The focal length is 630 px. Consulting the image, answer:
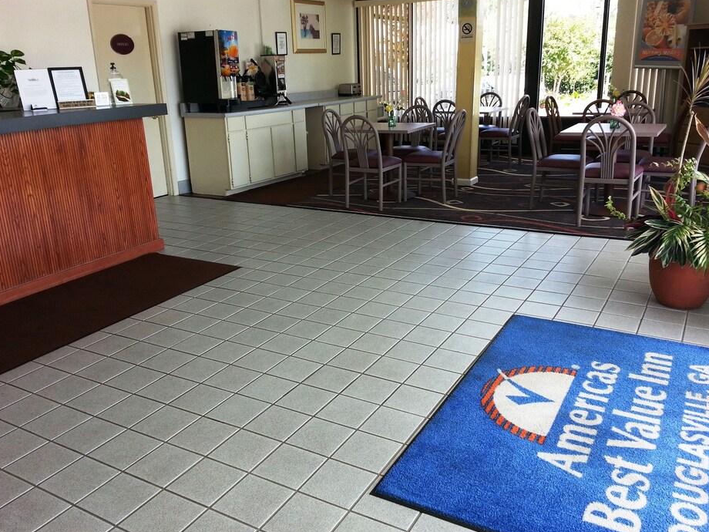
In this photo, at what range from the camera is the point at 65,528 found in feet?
6.65

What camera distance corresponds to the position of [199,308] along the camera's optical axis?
391cm

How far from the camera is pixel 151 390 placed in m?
2.90

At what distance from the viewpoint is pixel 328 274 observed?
4466 mm

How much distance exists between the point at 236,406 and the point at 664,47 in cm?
780

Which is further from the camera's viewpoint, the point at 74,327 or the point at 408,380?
the point at 74,327

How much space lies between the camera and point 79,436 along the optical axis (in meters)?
2.55

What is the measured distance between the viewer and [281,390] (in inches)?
113

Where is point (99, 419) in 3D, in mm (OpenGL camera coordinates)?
(-1095, -656, -2677)

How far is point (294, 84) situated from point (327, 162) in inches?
46.3

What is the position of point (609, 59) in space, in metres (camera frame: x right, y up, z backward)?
(3.49, 2.83, -8.73)

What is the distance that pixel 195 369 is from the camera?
309cm

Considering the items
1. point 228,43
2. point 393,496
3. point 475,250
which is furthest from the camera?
point 228,43

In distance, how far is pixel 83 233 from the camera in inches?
180

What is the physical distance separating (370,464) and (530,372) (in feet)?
3.32

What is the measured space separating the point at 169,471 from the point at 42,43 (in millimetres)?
4769

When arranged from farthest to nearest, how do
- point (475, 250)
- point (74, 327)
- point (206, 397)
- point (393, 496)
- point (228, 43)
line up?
point (228, 43) → point (475, 250) → point (74, 327) → point (206, 397) → point (393, 496)

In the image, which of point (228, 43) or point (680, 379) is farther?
point (228, 43)

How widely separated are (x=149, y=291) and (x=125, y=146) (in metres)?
1.28

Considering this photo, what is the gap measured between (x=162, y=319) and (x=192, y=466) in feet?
5.18

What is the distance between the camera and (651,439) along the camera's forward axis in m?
2.41

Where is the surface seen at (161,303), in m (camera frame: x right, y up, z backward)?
(-1.24, -0.24, -4.01)

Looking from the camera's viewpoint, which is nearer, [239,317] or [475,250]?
[239,317]
